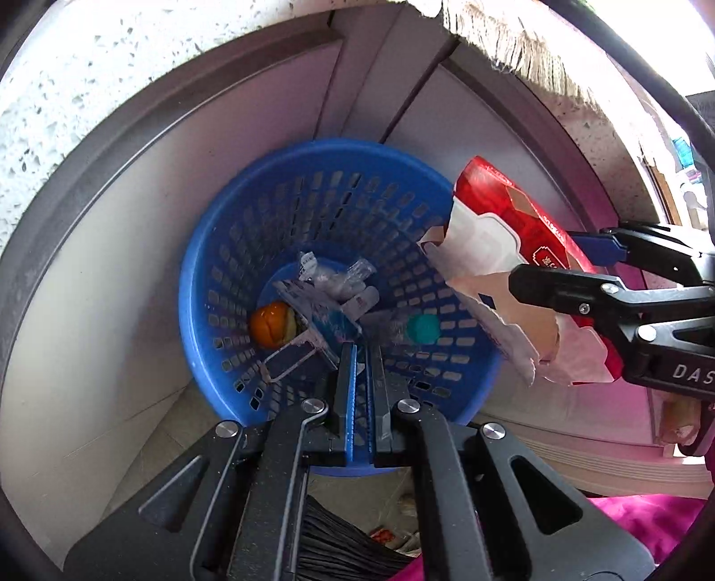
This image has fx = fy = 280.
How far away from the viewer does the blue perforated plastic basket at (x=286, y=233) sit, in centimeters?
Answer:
31.6
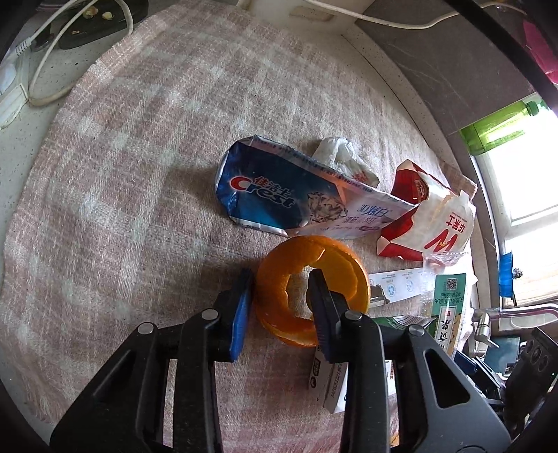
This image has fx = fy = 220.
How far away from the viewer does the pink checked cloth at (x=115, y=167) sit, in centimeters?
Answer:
10.3
